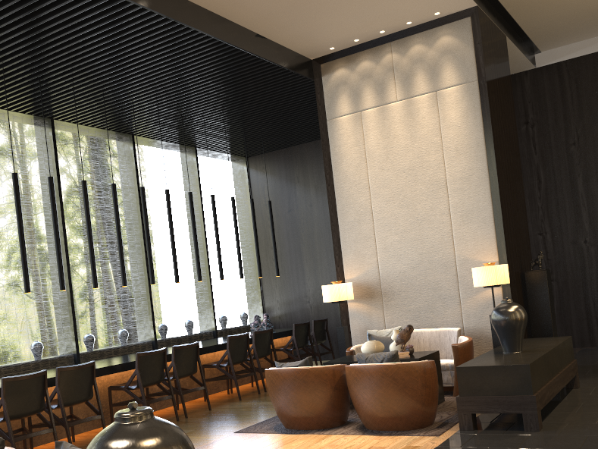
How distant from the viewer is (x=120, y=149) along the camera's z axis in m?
10.2

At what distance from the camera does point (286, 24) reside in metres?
7.56

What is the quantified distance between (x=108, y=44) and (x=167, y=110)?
2.46m

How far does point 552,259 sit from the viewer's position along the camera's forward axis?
10054 millimetres

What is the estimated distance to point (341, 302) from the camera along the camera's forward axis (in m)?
8.43

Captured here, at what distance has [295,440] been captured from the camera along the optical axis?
5.64m

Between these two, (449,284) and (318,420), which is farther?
(449,284)

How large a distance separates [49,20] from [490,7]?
4968mm

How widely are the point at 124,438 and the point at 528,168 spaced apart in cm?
958

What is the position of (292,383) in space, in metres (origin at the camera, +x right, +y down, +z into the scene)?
(-0.05, 1.41, 5.88)

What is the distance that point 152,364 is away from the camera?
7158mm

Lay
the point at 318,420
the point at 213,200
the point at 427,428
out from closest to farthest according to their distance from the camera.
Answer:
the point at 427,428, the point at 318,420, the point at 213,200

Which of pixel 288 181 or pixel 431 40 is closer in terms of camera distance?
pixel 431 40

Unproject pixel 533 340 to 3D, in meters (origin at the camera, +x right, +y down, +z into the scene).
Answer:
(2.34, 1.16, 6.68)

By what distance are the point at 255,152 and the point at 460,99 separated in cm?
549

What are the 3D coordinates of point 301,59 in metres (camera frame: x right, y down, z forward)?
(0.03, -2.02, 8.51)

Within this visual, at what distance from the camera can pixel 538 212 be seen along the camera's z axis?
10.2m

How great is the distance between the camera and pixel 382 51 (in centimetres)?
829

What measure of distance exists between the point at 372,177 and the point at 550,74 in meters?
3.74

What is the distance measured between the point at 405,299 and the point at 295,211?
4676 mm

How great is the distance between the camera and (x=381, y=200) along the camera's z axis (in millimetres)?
8224

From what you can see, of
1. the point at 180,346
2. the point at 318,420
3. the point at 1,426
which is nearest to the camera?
the point at 318,420

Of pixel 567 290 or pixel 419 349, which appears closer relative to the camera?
pixel 419 349
